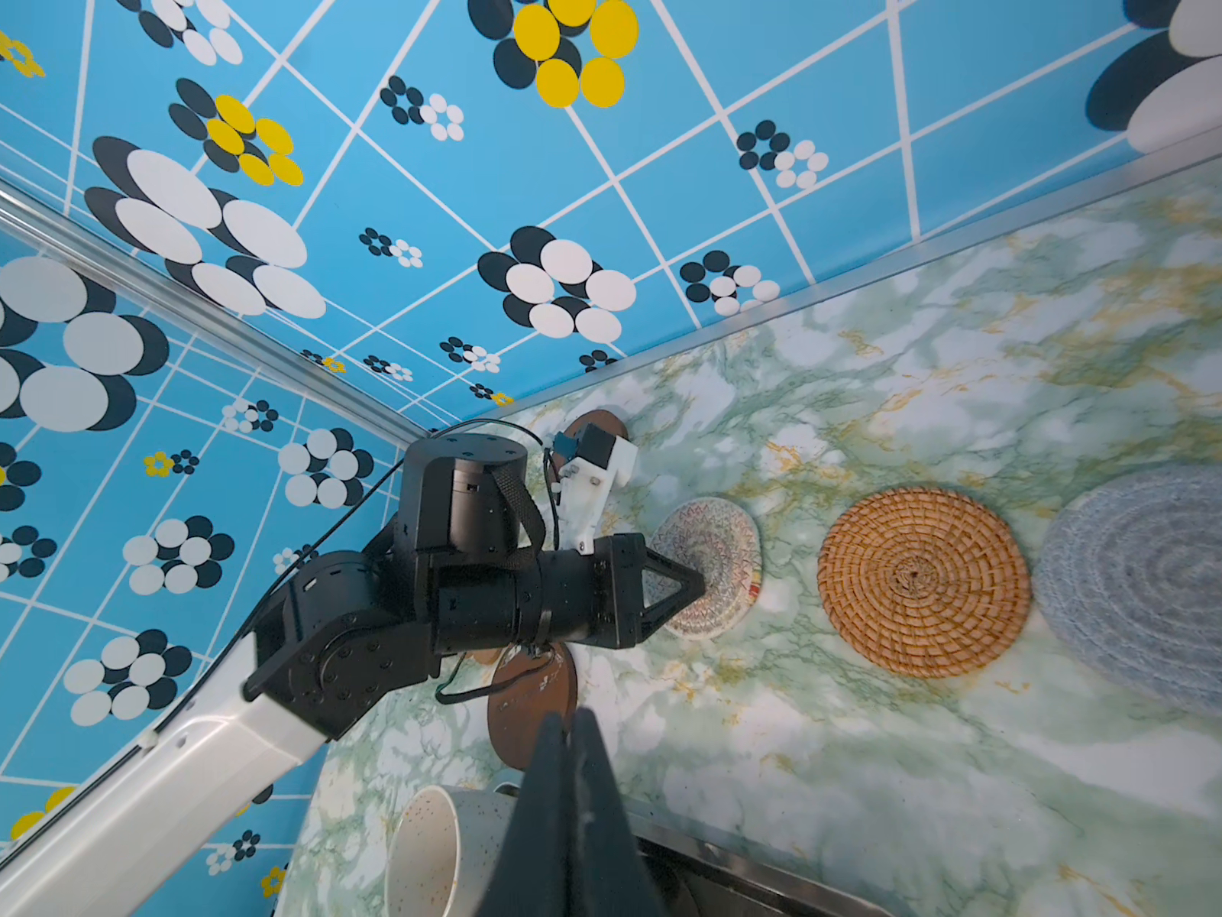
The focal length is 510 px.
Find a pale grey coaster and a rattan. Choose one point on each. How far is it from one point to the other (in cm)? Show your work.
Pale grey coaster: pixel (1143, 571), depth ≈ 24.0 cm
Rattan: pixel (925, 575), depth ≈ 30.2 cm
Gap across the image ≈ 6.3 cm
Depth gap = 30.2 − 24.0 = 6.2 cm
Total distance = √(gap across the image² + depth gap²) = √(6.3² + 6.2²) = 8.8 cm
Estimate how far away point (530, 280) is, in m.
0.568
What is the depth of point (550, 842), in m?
0.063
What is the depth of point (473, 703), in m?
0.536
